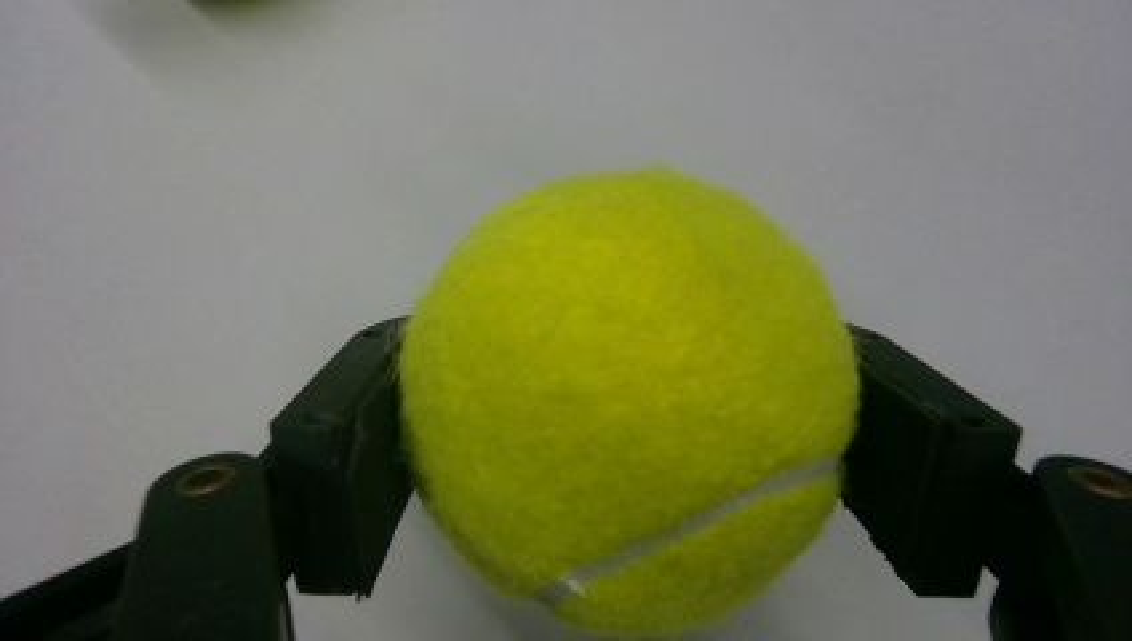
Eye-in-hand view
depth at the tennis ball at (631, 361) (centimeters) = 6.8
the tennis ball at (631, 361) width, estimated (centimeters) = 6.0
